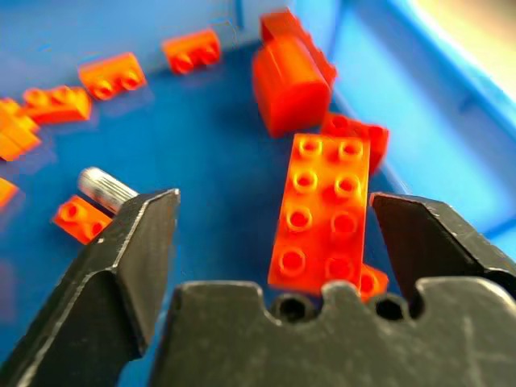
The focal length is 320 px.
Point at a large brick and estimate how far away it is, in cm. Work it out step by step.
Location: (322, 211)
Edges: (281, 209), (364, 219)
Span in pixels = √((364 - 281)² + (219 - 209)²) = 84 px
Physical span ≈ 2.7 cm
Distance from the camera = focal length · physical span / span in pixels = 320 · 2.7 / 84 = 10.3 cm
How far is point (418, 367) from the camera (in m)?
0.041
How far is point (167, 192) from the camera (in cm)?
9.7
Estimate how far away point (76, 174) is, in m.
0.158
